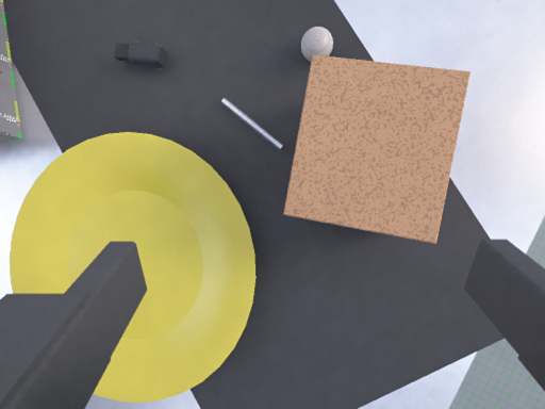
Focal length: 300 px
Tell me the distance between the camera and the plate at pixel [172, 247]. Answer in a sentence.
The image puts the plate at pixel [172, 247] at a depth of 29.6 centimetres.
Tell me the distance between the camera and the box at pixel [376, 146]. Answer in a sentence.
The image puts the box at pixel [376, 146] at a depth of 18.3 centimetres.
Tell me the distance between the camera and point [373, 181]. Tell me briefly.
The image puts point [373, 181] at a depth of 18.3 centimetres.
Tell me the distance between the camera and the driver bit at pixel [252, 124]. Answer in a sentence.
The image puts the driver bit at pixel [252, 124] at a depth of 28.1 centimetres.
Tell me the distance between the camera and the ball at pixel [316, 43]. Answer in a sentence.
The image puts the ball at pixel [316, 43] at a depth of 25.1 centimetres.
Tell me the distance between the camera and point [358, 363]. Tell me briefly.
The image puts point [358, 363] at a depth of 27.2 centimetres.
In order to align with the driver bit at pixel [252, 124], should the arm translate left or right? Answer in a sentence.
In the photo, the driver bit at pixel [252, 124] is found to the left of the gripper.
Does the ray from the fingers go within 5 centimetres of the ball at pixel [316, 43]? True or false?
False.
